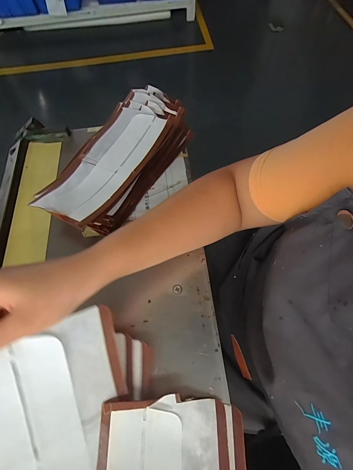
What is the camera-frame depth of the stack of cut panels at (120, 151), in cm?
37.3
